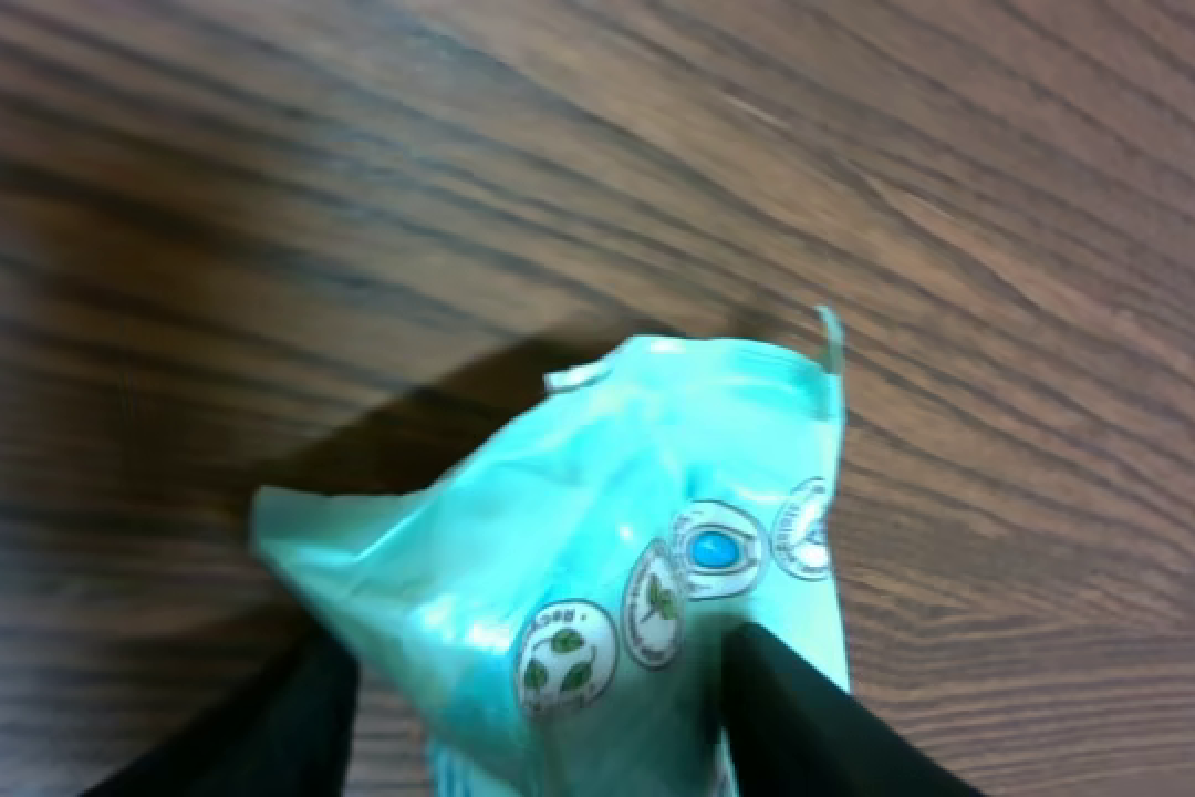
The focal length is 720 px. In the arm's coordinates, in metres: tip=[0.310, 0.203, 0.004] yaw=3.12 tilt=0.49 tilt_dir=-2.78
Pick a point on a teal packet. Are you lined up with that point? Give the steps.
Teal packet: at (536, 587)
Where the gripper would land: (536, 659)
Gap right in the image ≈ -0.004 m
Gap up in the image ≈ 0.017 m
Image right, in the arm's axes = (cos(yaw), sin(yaw)) = (cos(3.12), sin(3.12)) = (-1.000, 0.022)
Image up, in the arm's axes = (-sin(yaw), cos(yaw)) = (-0.022, -1.000)
Move = gap right × image right + gap up × image up = -0.004 × (-1.000, 0.022) + 0.017 × (-0.022, -1.000) = (0.004, -0.017) m
New position = tip + move = (0.310, 0.203) + (0.004, -0.017) = (0.314, 0.186) m
Distance to move = √(0.004² + (-0.017)²) = 0.017 m
Lined up (within 0.02 m)? 0.017 < 0.02, so yes
